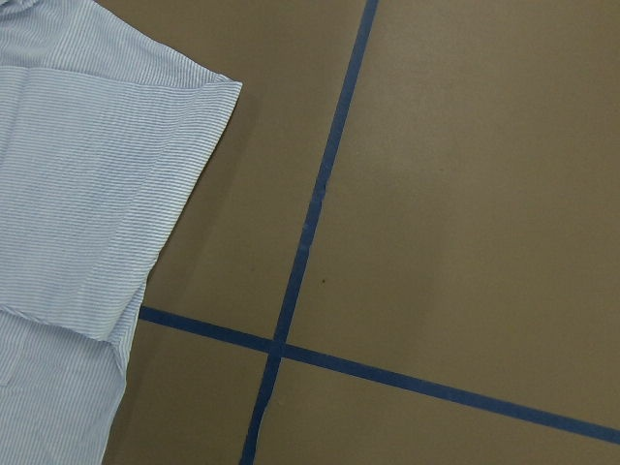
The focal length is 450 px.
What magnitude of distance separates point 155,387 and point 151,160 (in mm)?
172

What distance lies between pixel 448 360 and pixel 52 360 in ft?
0.95

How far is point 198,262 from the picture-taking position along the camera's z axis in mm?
343

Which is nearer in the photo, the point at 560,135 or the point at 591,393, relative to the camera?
the point at 591,393

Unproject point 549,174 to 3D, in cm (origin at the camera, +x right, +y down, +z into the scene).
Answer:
(19.2, -4.5, 36.1)

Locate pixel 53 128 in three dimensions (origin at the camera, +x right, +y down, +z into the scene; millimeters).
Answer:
(-206, -82, 359)

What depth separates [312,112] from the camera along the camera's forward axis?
1.201 feet

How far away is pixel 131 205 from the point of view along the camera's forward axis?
0.35 metres

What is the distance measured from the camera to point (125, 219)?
343 mm

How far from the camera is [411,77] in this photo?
37.3cm

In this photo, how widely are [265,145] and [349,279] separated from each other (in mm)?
126

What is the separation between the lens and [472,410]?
32.8 centimetres

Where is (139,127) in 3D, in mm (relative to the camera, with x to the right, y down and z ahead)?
(-138, -84, 361)

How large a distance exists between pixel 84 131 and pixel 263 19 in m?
0.17

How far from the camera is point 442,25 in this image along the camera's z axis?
382mm

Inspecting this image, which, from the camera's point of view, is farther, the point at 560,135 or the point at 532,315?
the point at 560,135

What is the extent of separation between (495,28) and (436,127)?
106 millimetres

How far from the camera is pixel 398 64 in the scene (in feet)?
1.23

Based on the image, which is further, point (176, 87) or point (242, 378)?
point (176, 87)

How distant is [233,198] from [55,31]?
8.21 inches

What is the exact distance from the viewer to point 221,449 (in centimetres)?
32.0
